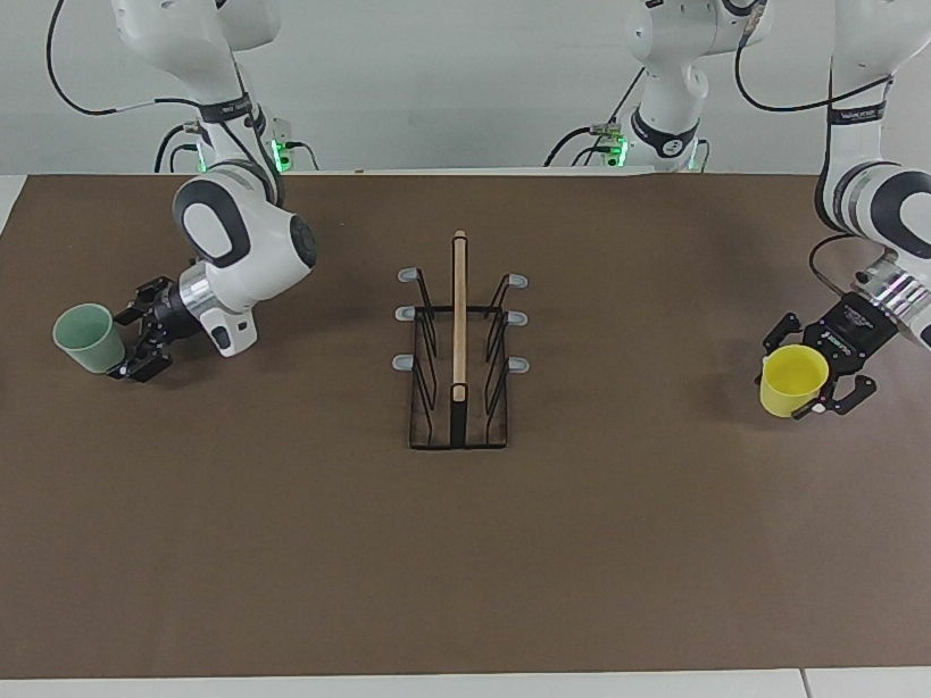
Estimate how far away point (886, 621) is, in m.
0.823
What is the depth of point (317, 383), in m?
0.995
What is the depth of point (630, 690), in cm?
77.6
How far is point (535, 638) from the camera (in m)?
0.808
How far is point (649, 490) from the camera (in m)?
0.914
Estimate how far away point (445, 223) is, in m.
1.179
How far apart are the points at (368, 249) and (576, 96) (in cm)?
100.6
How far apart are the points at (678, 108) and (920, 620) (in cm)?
85.1
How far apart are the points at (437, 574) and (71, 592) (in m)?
0.434
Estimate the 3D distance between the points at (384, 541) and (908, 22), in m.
0.847
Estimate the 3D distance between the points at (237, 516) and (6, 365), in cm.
42.6
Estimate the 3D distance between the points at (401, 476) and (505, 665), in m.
0.258
